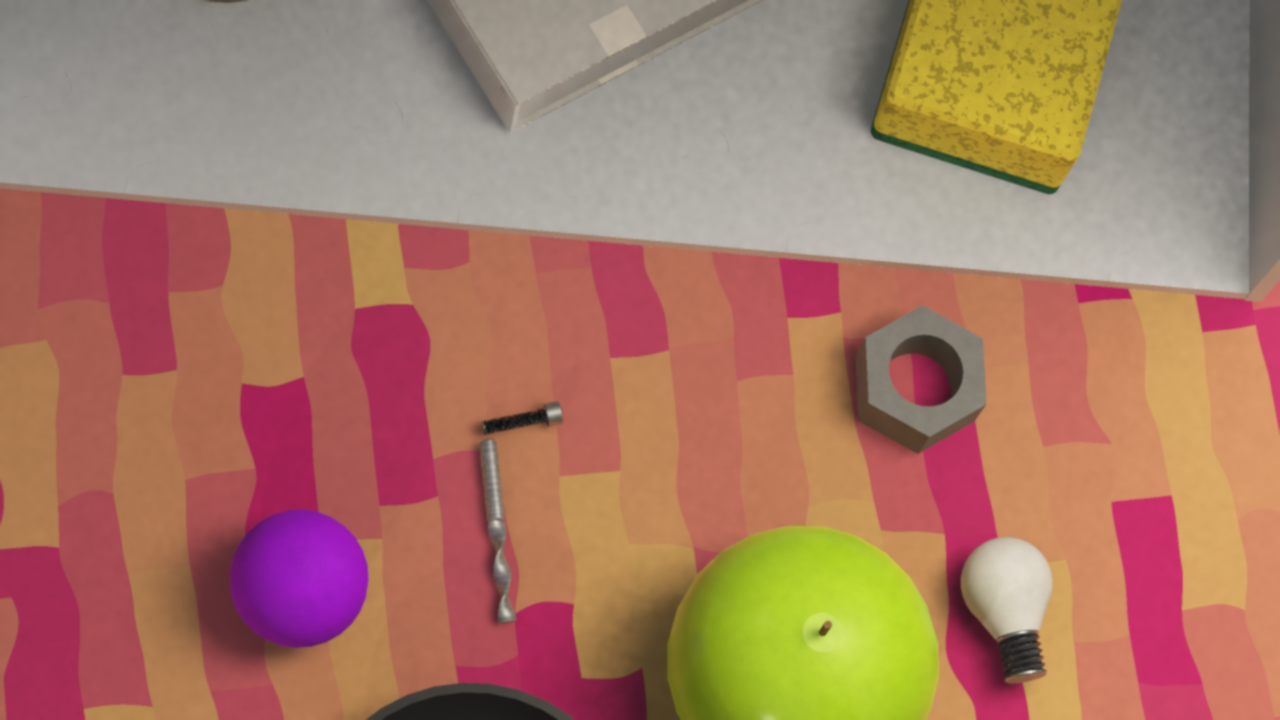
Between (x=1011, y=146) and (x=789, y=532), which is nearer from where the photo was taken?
(x=789, y=532)

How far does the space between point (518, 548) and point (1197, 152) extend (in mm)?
268

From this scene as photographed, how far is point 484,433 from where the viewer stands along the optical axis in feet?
3.703

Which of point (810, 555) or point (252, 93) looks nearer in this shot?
point (810, 555)

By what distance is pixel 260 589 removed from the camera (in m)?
1.072

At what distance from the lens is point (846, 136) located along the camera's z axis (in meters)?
1.172

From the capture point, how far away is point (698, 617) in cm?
106.2

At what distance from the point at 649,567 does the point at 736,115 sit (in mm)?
157

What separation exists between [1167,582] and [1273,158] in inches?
5.64

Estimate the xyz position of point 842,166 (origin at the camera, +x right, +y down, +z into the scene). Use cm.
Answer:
(6.7, -6.4, 116.9)

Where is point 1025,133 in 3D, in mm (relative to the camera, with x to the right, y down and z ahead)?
(125, -73, 1142)

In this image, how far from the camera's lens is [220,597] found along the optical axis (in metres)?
1.108

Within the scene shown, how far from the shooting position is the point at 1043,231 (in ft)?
3.838

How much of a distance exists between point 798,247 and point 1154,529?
148 millimetres

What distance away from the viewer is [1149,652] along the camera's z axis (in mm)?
1136

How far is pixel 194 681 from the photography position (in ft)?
3.606

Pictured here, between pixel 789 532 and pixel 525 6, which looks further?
pixel 525 6
